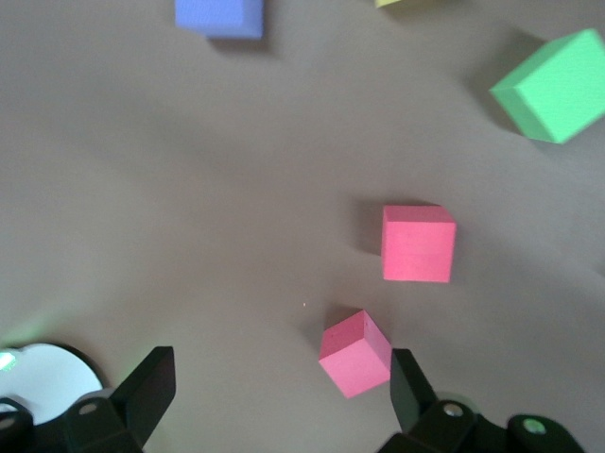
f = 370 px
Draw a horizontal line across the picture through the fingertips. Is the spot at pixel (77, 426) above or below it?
Below.
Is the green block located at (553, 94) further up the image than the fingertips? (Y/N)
Y.
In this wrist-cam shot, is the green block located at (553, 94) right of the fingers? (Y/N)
Y.
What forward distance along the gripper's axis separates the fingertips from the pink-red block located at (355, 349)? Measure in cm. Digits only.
21.7
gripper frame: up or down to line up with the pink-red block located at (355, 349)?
down
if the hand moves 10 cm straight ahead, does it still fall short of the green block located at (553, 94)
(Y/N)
Y.
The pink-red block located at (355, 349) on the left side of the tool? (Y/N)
N.
